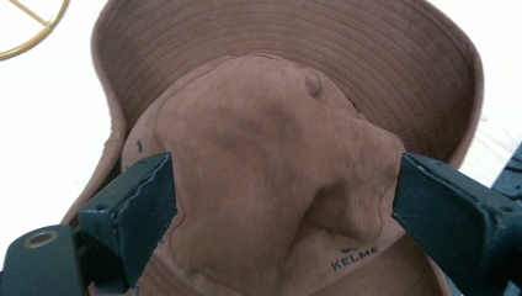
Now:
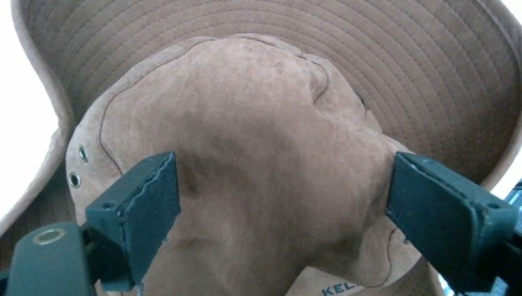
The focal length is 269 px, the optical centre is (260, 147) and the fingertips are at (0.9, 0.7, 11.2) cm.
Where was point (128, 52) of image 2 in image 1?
[163, 77]
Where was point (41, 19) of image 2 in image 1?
[105, 54]
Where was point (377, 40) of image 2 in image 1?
[361, 56]
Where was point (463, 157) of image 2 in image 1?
[442, 144]
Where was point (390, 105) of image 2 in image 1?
[378, 107]
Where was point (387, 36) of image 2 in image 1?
[369, 52]
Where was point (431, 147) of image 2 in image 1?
[416, 139]
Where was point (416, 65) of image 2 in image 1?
[395, 73]
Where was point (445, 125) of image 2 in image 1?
[425, 119]
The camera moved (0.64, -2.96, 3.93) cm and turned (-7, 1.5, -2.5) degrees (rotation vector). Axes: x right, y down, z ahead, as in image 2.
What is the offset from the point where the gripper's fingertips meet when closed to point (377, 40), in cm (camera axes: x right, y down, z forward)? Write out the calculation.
In image 1: (361, 56)
Lens distortion: small, but the parallax is too slight for a reliable depth
Estimated depth ≈ 19.8 cm
Right of the camera ≈ 8.7 cm
Down from the camera ≈ -8.0 cm
Offset = (right, down, depth) − fingertips = (8.7, -8.0, 19.8) − (0.9, 0.7, 11.2) = (7.8, -8.7, 8.6) cm
Between the fingers? no
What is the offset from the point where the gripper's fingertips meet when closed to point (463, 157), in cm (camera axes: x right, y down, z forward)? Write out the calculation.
In image 1: (442, 144)
Lens distortion: small
Corrected for the turn = (442, 144) rotated by (7, -1.5, 2.5) degrees = (434, 119)
Parallax in y = 119 − 157 = -38 px
Pixels from centre = 119 − 147 = -28 px
Depth = (focal length × move down − pixels from centre × move ahead) / parallax = (269 × (-2.96) − (-28) × 3.93) / (-38) = (-796.24 − (-110.04)) / (-38) = -686.2 / (-38) = 18.1 cm
Right of the camera = (x − centre x) × depth / focal length = (463 − 260) × 18.1 / 269 = 13.7 cm
Down from the camera = (y − centre y) × depth / focal length = (157 − 147) × 18.1 / 269 = 0.7 cm
Offset = (right, down, depth) − fingertips = (13.7, 0.7, 18.1) − (0.9, 0.7, 11.2) = (12.8, 0.0, 6.9) cm
Between the fingers? no
